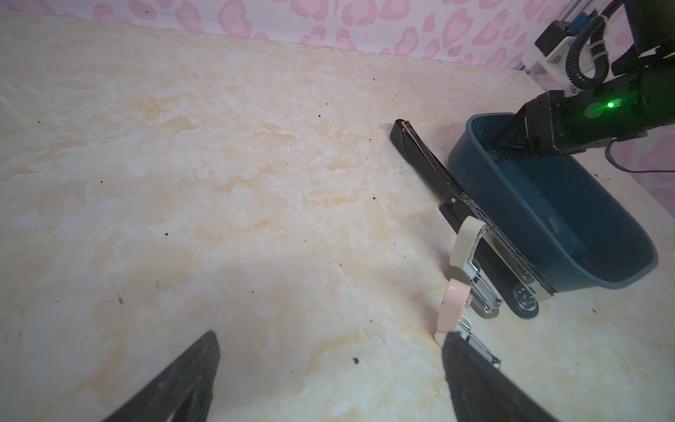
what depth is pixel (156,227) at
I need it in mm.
Roughly 223 millimeters from the viewpoint.
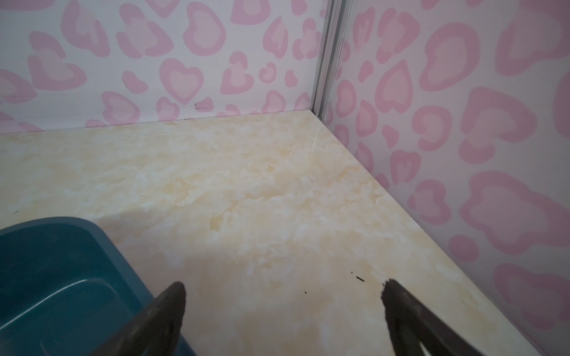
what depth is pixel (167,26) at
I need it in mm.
Roughly 323 millimeters from the viewpoint.
